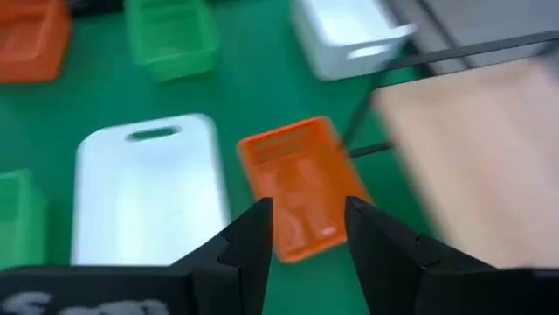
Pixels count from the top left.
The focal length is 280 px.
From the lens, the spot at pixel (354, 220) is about 4 inches away.
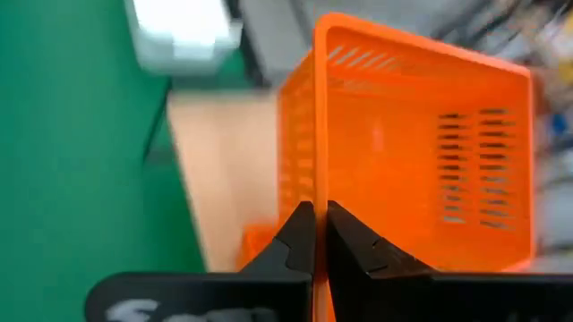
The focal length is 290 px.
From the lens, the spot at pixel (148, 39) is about 14 inches away.
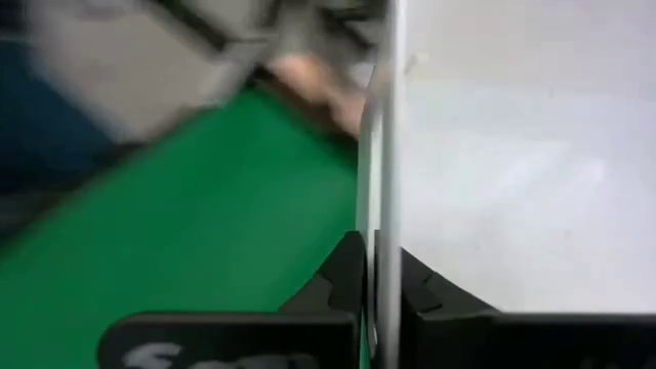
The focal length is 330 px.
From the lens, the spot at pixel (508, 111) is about 7 inches away.
